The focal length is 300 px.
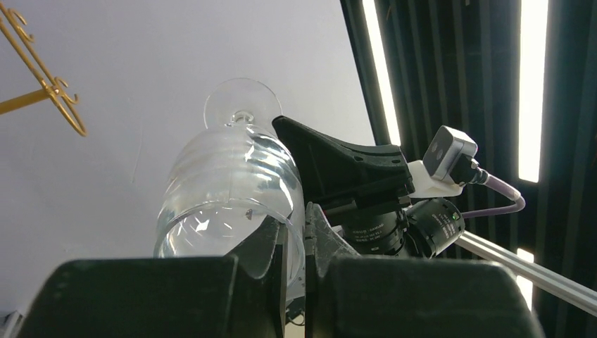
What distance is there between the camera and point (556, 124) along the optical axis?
1.59m

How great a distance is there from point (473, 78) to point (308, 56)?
1.54m

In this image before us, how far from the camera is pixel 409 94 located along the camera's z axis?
2331 millimetres

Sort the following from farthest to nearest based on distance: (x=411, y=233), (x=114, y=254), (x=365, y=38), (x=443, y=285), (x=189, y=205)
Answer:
(x=365, y=38) → (x=114, y=254) → (x=411, y=233) → (x=189, y=205) → (x=443, y=285)

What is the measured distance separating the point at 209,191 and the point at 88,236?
2.133 feet

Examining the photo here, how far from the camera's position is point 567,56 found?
140.8 centimetres

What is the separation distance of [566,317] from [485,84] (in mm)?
1698

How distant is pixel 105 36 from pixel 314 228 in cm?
62.5

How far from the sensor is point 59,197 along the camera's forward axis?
1.881ft

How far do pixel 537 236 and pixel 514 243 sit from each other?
29.7 centimetres

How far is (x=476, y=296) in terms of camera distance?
3.1cm

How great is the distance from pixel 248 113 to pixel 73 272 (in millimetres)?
242

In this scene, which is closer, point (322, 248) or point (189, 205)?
point (322, 248)

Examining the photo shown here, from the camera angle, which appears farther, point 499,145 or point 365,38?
point 365,38

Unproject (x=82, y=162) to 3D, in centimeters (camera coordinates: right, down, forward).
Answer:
(-41.4, -1.4, 57.7)

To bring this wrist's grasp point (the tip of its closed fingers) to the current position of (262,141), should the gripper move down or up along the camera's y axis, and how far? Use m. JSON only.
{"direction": "up", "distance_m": 0.032}

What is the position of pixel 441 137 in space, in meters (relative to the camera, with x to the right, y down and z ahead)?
(0.130, -0.029, 0.275)

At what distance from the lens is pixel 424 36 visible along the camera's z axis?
1981 millimetres

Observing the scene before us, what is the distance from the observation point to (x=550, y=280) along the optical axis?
58.6cm

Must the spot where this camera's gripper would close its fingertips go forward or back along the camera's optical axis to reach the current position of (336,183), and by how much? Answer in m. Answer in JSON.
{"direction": "forward", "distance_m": 0.122}

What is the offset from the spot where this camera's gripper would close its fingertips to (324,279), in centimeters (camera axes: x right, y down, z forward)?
(0.7, -0.2, -10.5)

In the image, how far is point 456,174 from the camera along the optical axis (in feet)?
0.84

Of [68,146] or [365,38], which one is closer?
[68,146]

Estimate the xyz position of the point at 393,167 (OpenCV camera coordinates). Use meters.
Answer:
(0.081, -0.002, 0.257)

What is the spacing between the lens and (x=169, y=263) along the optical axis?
3.5 cm

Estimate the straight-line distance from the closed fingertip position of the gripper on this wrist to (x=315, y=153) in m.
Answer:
0.13

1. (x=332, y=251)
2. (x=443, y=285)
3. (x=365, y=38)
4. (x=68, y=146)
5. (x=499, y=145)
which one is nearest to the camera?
(x=443, y=285)
